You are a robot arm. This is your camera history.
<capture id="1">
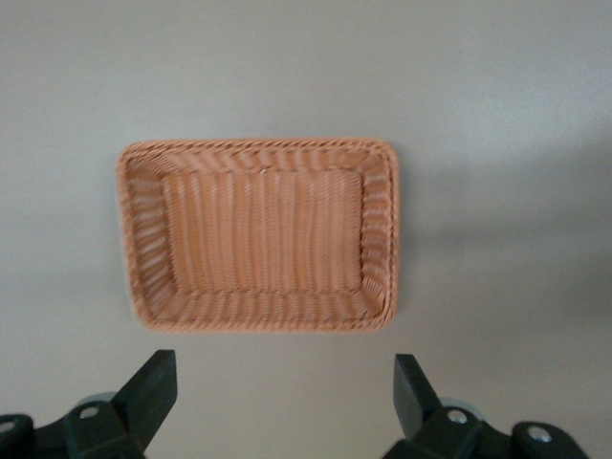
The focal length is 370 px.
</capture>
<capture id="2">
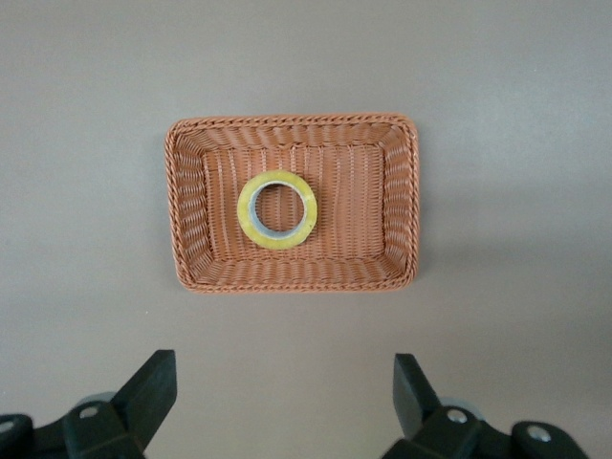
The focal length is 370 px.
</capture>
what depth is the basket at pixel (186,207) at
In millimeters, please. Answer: 536
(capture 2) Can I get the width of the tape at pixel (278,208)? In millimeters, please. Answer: 113
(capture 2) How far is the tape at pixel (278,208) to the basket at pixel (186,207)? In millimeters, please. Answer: 135
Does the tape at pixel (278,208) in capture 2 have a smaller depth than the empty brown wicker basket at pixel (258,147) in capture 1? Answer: No.
